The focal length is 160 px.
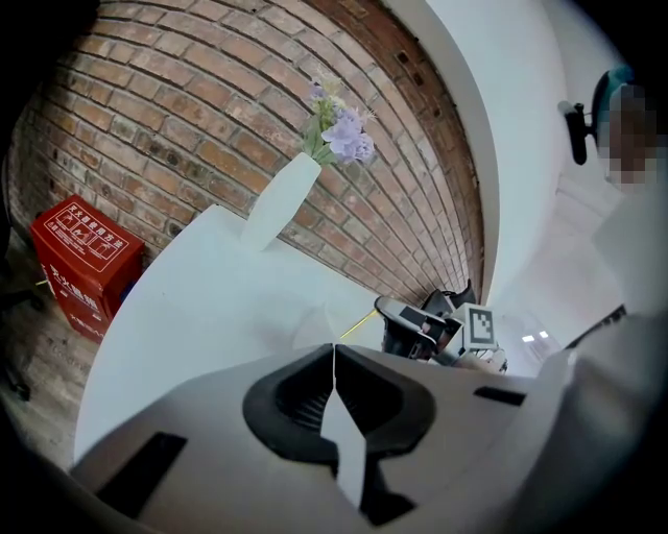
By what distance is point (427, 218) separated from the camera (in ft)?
1.864

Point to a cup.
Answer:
(315, 332)

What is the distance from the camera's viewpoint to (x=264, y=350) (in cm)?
19.1

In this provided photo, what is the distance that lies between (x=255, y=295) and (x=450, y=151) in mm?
734

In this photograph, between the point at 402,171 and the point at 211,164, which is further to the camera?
the point at 402,171

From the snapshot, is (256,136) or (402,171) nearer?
(256,136)

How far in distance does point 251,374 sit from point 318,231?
0.440 meters

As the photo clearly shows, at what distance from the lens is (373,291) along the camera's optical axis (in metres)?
0.747

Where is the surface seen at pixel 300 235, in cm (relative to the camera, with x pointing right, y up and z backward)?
(-10.0, 9.8, -46.0)

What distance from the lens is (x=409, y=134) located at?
0.353 meters

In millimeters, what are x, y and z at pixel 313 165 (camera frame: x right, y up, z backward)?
(-36, 182, -250)

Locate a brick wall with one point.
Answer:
(157,114)

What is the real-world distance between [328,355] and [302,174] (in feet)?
0.919

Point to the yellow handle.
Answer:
(359,323)

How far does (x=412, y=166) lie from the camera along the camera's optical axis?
42.0 cm

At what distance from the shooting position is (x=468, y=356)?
6.15 inches

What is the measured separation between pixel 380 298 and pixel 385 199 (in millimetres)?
360

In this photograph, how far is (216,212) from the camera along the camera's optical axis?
0.307 meters

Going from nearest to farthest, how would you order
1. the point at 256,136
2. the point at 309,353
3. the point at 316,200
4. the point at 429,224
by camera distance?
1. the point at 309,353
2. the point at 256,136
3. the point at 316,200
4. the point at 429,224

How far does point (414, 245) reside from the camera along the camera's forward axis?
642 mm
